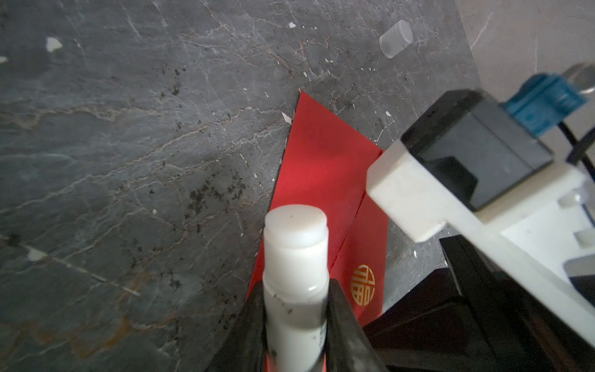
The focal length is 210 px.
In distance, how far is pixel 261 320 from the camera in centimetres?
7.8

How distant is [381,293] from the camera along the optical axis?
0.160 meters

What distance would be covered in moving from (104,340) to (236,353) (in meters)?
0.058

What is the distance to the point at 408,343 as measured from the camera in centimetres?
9.6

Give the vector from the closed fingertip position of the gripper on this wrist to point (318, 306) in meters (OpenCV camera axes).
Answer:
(0.008, -0.008, -0.022)

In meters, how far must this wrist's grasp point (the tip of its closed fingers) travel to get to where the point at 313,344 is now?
0.022

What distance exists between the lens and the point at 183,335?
91 millimetres

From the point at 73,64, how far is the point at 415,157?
0.142m

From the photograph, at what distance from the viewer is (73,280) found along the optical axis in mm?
77

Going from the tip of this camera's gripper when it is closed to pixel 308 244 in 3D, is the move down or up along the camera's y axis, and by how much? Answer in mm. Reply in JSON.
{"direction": "up", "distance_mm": 31}

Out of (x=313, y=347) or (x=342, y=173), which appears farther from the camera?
(x=342, y=173)

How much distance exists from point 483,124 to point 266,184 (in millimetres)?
100

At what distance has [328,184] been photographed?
15.2 cm

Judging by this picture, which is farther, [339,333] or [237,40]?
[237,40]

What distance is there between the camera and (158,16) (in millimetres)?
111

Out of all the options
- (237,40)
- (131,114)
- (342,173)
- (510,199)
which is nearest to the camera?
(510,199)

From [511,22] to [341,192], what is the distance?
0.575 meters

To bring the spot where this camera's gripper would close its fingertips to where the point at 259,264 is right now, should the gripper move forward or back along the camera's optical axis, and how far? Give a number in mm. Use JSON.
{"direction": "forward", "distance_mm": 21}

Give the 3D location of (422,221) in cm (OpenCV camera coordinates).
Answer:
(4.4, 1.5, 7.2)

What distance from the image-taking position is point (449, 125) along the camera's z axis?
0.063m

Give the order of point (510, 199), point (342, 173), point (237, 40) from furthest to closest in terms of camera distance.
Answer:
1. point (342, 173)
2. point (237, 40)
3. point (510, 199)

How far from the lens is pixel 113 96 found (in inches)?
3.69

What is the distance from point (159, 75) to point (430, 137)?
4.92 inches

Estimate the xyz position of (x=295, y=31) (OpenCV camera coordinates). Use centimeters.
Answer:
(-0.1, -10.7, 16.5)

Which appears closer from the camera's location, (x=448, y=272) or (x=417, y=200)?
(x=417, y=200)

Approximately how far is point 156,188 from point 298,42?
0.463 feet

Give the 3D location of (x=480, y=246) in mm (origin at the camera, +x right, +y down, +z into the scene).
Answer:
(59, 21, 67)
